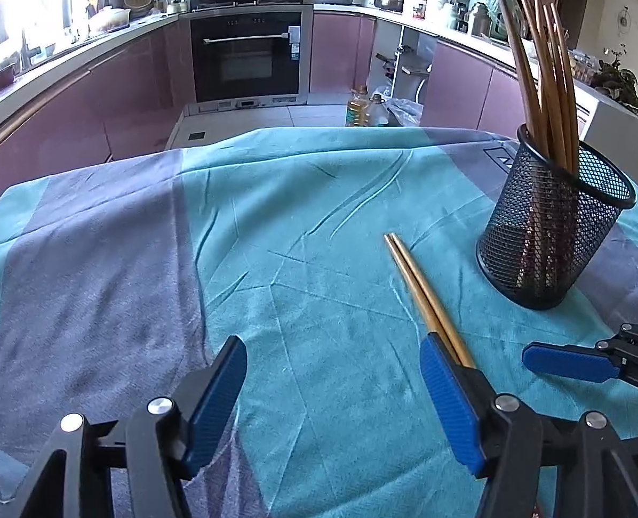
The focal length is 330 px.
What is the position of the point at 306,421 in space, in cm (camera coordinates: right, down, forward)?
(-0.6, 7.4, 13.6)

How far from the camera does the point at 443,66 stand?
1.104 meters

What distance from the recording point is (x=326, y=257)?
0.209 m

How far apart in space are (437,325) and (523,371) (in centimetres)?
6.1

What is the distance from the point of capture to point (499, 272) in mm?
194

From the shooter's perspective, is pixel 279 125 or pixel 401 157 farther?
pixel 279 125

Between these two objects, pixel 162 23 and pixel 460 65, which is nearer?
pixel 460 65

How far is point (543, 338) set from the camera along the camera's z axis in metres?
0.169

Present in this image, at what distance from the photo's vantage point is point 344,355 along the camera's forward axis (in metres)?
0.162

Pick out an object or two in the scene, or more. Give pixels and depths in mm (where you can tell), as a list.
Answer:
- black mesh cup [551,226]
- oven [247,53]: 1892 mm
- teal tablecloth [308,242]: 217 mm

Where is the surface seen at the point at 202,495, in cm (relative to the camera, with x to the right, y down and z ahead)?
(-5.1, 10.0, 10.6)

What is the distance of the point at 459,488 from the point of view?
11.2 cm

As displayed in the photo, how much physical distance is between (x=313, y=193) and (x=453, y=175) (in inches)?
5.63

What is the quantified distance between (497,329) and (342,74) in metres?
2.415

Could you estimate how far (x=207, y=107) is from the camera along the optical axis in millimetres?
2111

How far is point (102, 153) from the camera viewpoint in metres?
0.827

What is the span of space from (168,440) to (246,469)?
70 millimetres
